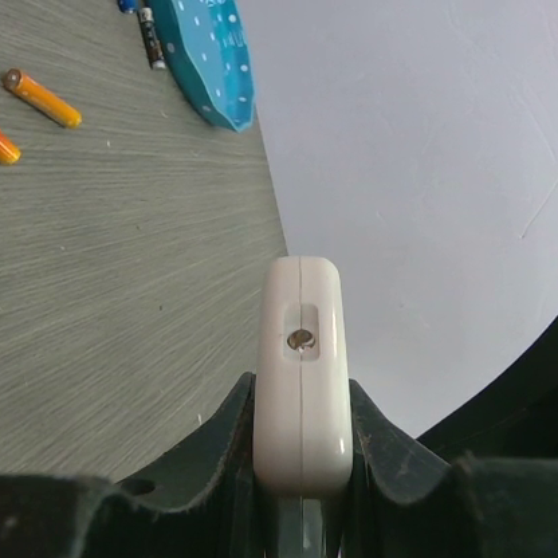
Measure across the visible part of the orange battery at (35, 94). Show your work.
True size ≈ 4.2 cm
Opposite edges: (6, 74), (78, 125)
Apparent size = sqrt((78 - 6)^2 + (125 - 74)^2) = 88 px
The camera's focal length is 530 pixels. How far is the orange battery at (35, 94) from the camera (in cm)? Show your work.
Distance = focal length * true size / apparent size = 530 * 4.2 / 88 = 25.3 cm
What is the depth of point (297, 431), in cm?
8.8
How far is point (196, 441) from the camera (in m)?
0.10
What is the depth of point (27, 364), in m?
0.23
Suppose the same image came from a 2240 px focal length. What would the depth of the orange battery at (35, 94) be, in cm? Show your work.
Distance = focal length * true size / apparent size = 2240 * 4.2 / 88 = 106.9 cm
